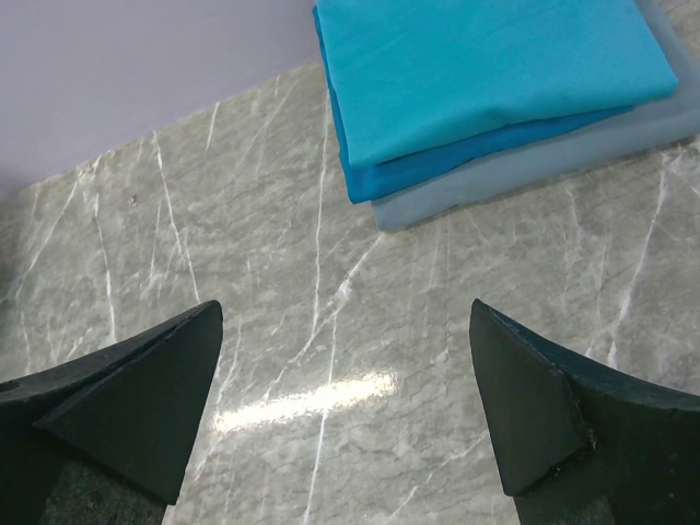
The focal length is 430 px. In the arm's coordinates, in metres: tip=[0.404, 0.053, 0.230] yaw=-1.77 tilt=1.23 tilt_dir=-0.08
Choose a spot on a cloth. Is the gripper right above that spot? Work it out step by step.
Cloth: at (429, 73)
Going straight down, the gripper lands at: (444, 366)
Gap right in the image ≈ 0.018 m, ignoring height (the point only appears left of the landing spot because of the viewpoint)
Gap up in the image ≈ 0.204 m
Image right, in the arm's axes = (cos(yaw), sin(yaw)) = (cos(-1.77), sin(-1.77)) = (-0.198, -0.980)
Image up, in the arm's axes = (-sin(yaw), cos(yaw)) = (0.980, -0.198)
Move = gap right × image right + gap up × image up = 0.018 × (-0.198, -0.980) + 0.204 × (0.980, -0.198) = (0.196, -0.058) m
Target = tip + move = (0.404, 0.053) + (0.196, -0.058) = (0.600, -0.005) m
Distance to move = √(0.196² + (-0.058)²) = 0.204 m
Lined up (within 0.02 m)? 0.204 ≥ 0.02, so no
